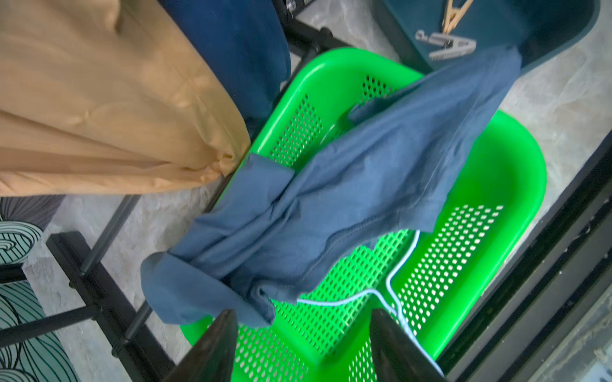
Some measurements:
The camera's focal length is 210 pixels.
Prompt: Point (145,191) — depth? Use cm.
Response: 31.6

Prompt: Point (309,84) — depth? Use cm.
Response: 26.2

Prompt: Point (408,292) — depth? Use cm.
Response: 24.7

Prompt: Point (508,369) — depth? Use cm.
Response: 25.2

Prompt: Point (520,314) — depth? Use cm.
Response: 25.5

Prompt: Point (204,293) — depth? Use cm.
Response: 23.6

